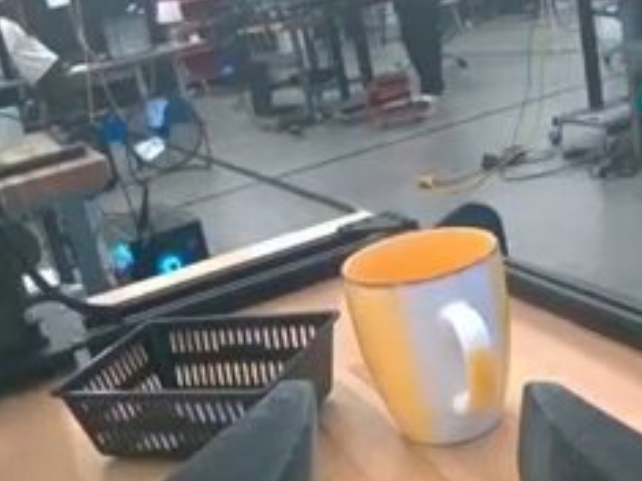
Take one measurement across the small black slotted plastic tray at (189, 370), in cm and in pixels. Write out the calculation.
True span: about 17.2 cm
Edges: (58, 393), (331, 381)
Span in pixels = sqrt((331 - 58)^2 + (393 - 381)^2) = 273 px
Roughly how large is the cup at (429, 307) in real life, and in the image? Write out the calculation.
True span: about 12.3 cm
Edges: (416, 234), (453, 441)
Span in pixels = sqrt((453 - 416)^2 + (441 - 234)^2) = 210 px
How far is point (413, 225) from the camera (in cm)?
84.5
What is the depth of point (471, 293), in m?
0.451
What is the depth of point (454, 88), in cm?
502.2
